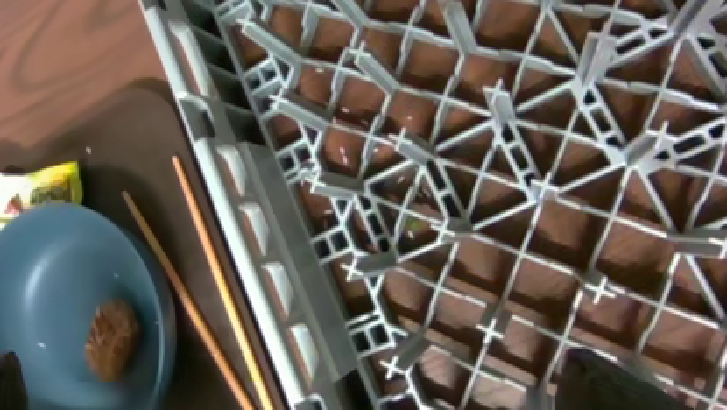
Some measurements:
The camera sees point <386, 2> at a depth of 15.3 inches.
From where the picture was taken, point <260, 260> is about 12.7 inches away.
In this image, the depth of point <659, 97> is roughly 13.2 inches.
